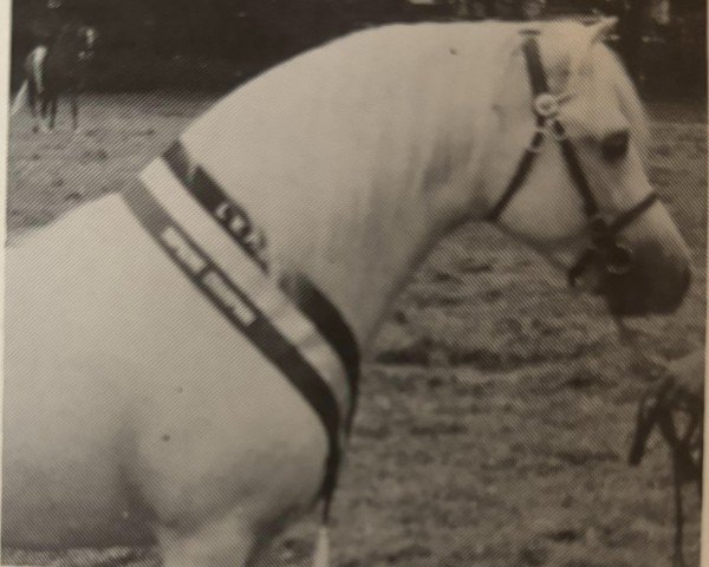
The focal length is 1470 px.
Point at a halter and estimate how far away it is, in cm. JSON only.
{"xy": [592, 209], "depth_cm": 271.2}
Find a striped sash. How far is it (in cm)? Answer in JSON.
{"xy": [252, 291], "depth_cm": 266.9}
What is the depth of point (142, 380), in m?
2.683
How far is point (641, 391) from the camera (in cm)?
276.6
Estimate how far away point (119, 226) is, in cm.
271.3
